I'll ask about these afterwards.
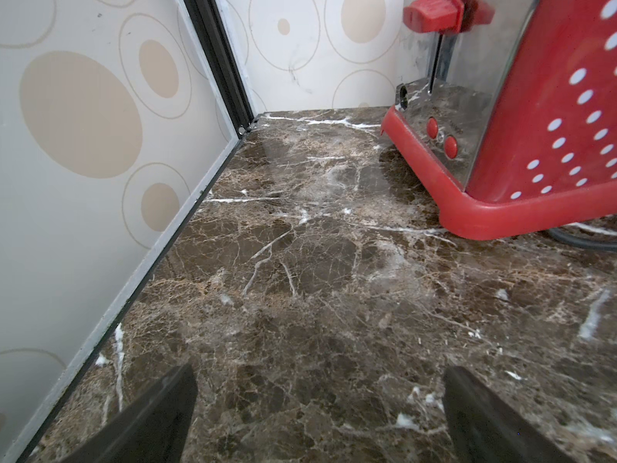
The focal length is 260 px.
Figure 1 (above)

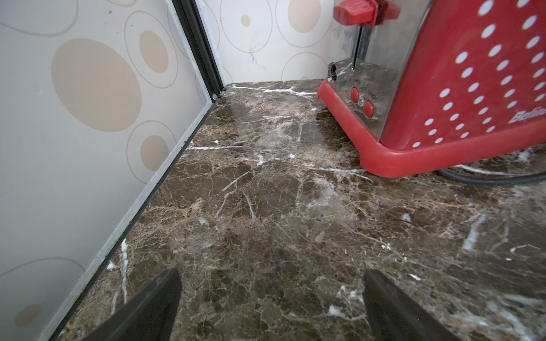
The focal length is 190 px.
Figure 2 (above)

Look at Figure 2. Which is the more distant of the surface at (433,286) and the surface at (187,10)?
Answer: Looks like the surface at (187,10).
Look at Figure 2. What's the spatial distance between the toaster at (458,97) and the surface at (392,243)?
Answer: It's about 120 millimetres.
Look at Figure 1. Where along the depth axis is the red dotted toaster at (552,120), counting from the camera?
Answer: Maybe 132 millimetres.
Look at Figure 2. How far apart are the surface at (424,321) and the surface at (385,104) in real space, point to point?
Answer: Approximately 156 millimetres.
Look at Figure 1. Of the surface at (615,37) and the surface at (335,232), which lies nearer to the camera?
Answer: The surface at (615,37) is nearer.
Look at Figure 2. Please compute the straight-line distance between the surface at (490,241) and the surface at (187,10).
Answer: It comes to 515 millimetres.
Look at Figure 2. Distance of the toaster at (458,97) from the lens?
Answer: Somewhere near 143 millimetres.
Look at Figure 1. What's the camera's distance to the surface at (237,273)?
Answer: Depth: 231 millimetres.
